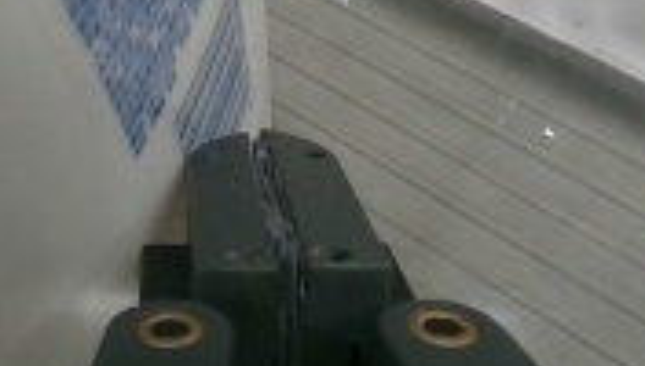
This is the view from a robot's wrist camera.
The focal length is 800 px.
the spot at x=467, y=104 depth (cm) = 18.5
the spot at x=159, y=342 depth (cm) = 7.0
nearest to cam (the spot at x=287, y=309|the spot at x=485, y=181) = spot at x=287, y=309
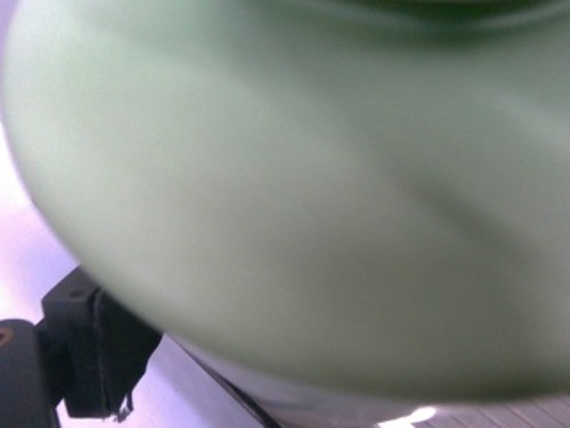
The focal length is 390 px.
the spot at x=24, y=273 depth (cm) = 22.9
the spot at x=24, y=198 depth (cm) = 25.8
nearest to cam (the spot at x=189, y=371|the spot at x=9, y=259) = spot at x=189, y=371
